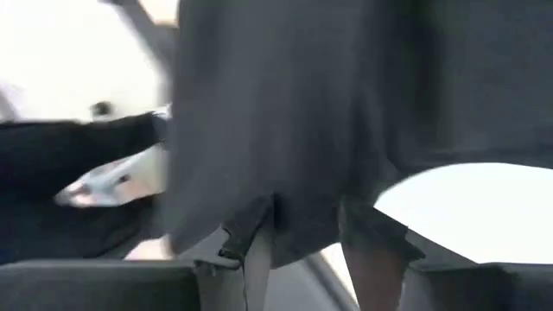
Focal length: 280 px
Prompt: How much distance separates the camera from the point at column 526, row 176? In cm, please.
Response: It's about 11.4 cm away.

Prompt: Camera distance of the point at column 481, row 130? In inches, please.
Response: Around 4.6 in.

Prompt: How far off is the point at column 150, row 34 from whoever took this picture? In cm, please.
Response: Roughly 16.8 cm.

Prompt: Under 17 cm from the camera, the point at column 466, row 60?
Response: Yes.

